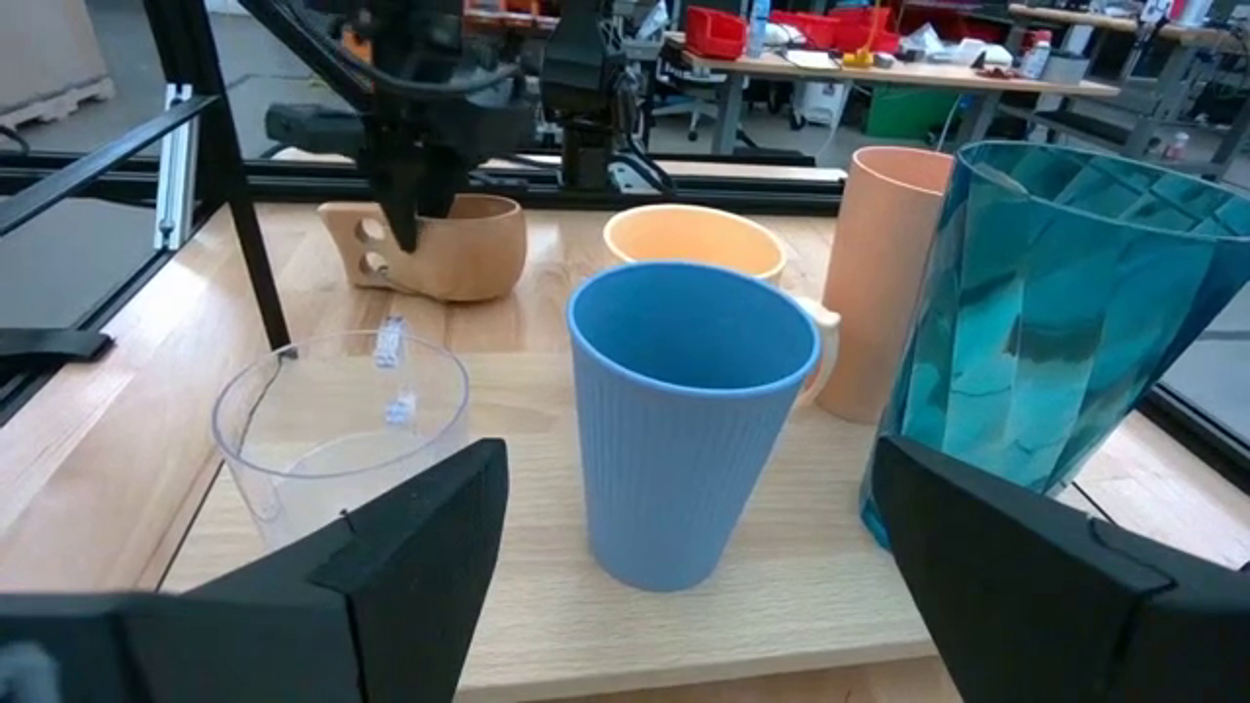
Question: With the teal tumbler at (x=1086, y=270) as the goal, is the required motion of the blue cup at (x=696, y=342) to the left or to the right in the image?
Answer: Right.

Question: is the tan mug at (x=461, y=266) left or right of the teal tumbler in this picture?
Answer: Left.

Question: Is a finger opening of 16 centimeters too small for the blue cup? True or false?
Answer: False.

